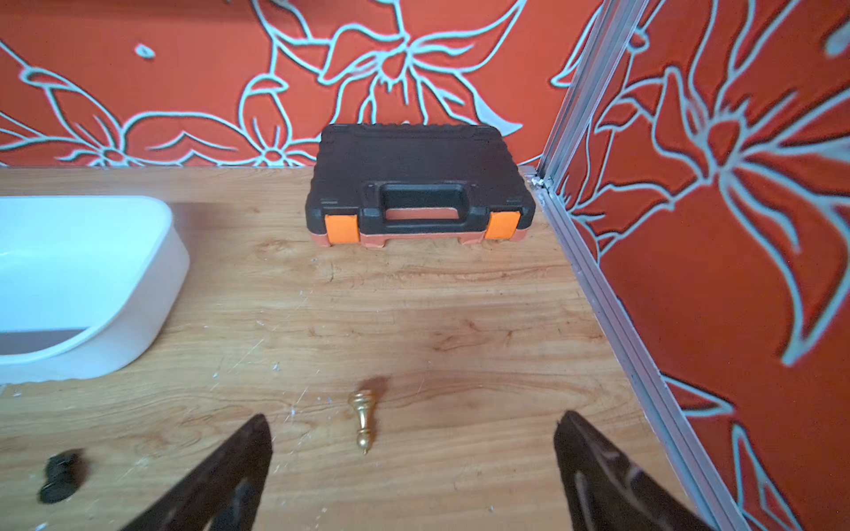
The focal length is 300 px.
State whether the white storage box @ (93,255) appears left or right of the gripper.
A. left
B. right
-> A
State whether the small black pawn appears left or right of the gripper.
A. left
B. right
-> A
In the tool frame, what's the up-or-down component of the offset to the small black pawn from the tool axis?
A. down by 0.134 metres
B. up by 0.134 metres
-> A
